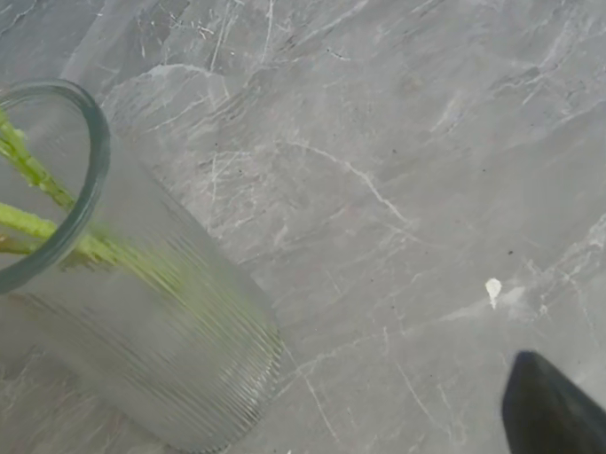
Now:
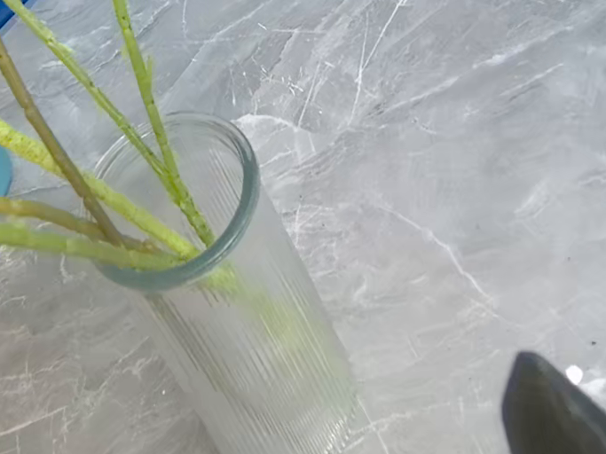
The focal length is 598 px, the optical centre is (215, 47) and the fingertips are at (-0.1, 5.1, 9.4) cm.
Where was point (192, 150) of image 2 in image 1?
[35, 124]
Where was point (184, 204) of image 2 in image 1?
[43, 183]
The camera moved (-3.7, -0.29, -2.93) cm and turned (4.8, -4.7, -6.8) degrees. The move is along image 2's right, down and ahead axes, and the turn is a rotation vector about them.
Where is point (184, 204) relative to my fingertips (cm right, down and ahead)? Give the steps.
In image 1: (43, 183)
Lens distortion: small
Corrected for the turn = (43, 183) rotated by (-4.8, 4.7, 6.8) degrees = (74, 215)
Shift in x = 74 - 184 = -110 px
Pixels from centre = 74 - 215 = -141 px
Depth = (focal length · move right - pixels from centre · move ahead) / shift = (598 · (-3.7) - (-141) · (-2.93)) / (-110) = (-2212.6 - 413.13) / (-110) = -2625.73 / (-110) = 23.9 cm
Right of the camera ≈ -1.3 cm
Down from the camera ≈ 5.9 cm
Offset = (right, down, depth) - fingertips = (-1.3, 5.9, 23.9) - (-0.1, 5.1, 9.4) = (-1.2, 0.8, 14.5) cm
If I closed now, would that point be between the fingertips? no
